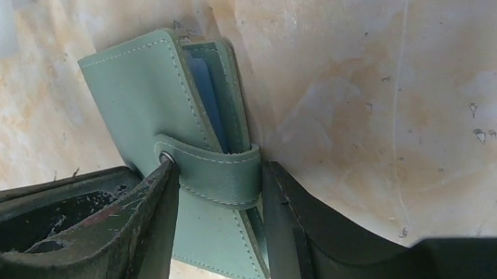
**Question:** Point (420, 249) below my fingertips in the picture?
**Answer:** Yes.

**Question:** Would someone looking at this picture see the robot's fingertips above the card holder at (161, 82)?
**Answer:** No.

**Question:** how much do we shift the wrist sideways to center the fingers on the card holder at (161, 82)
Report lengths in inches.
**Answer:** Left 0.9 in.

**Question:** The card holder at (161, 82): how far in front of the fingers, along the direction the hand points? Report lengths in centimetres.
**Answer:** 2.3 cm.

